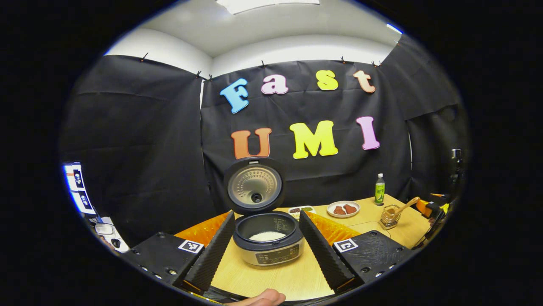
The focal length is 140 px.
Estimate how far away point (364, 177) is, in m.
0.877
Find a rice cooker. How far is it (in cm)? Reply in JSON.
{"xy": [268, 237], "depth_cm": 40.0}
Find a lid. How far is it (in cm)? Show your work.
Location: (253, 175)
Edge pixels: (223, 187), (284, 183)
Size in the image = √((284 − 223)² + (187 − 183)²) = 61 px
Real size ≈ 21.5 cm
Distance = focal length × real size ÷ size in the image = 140 × 21.5 ÷ 61 = 49.3 cm
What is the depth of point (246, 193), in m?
0.463
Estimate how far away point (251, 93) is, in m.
1.045
